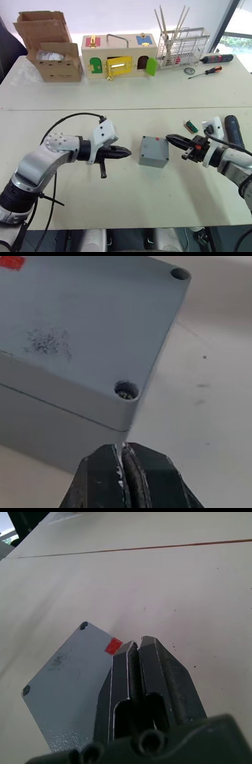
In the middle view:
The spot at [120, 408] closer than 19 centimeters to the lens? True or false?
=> True.
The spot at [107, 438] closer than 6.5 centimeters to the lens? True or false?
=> False.
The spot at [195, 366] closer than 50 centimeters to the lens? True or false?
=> True.
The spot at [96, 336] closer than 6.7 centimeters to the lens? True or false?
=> False.
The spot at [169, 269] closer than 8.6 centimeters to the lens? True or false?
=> False.
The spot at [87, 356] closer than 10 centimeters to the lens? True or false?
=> False.
